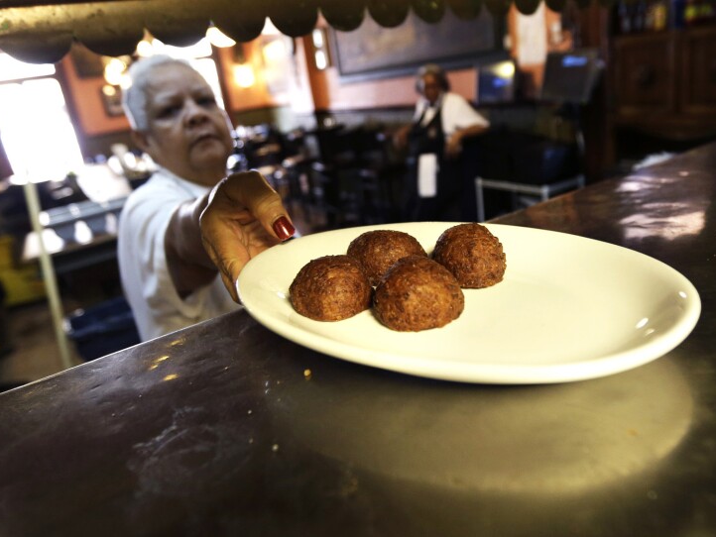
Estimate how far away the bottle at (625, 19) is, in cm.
423.0
